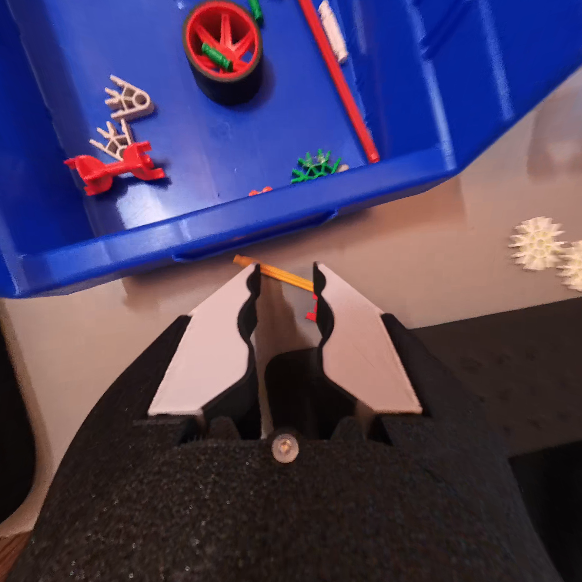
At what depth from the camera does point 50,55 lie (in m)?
0.14

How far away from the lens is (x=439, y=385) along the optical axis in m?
0.07

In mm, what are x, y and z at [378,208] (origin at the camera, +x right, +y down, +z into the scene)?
(60, -56, 167)

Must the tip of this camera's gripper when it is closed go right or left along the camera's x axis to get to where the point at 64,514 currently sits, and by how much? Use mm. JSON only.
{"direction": "left", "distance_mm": 42}

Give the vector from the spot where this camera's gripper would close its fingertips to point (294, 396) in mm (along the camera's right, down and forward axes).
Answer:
(2, 82, 3)

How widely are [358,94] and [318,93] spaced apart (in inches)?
1.03

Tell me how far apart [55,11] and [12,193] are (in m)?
0.12

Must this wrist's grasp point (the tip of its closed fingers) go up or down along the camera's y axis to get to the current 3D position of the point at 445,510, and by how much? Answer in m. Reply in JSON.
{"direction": "down", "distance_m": 0.054}

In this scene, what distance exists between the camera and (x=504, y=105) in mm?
90

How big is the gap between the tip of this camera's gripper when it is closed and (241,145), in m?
0.08

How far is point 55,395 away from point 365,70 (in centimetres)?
27.4

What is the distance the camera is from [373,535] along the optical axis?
40 mm

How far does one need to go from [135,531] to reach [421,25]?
7.62 inches

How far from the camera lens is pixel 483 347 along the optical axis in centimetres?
16.2

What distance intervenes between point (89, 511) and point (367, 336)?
79 millimetres

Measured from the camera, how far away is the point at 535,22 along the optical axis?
0.08 meters

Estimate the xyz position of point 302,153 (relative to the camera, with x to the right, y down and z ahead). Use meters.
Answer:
(0.007, -0.088, 0.157)

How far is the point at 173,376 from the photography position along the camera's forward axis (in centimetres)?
7.1

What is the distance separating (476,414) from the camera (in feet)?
0.20

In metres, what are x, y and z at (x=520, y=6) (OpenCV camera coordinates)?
(0.074, -0.092, 0.079)

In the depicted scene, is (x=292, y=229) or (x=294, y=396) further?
(x=294, y=396)

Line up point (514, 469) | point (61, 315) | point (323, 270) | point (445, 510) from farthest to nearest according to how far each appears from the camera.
point (514, 469) > point (61, 315) > point (323, 270) > point (445, 510)

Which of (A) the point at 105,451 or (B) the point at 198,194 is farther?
(B) the point at 198,194

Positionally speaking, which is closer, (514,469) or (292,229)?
(292,229)

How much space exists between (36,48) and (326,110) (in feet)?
0.55

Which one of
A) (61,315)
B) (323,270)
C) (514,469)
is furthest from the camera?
(514,469)

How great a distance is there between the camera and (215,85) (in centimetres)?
13.5
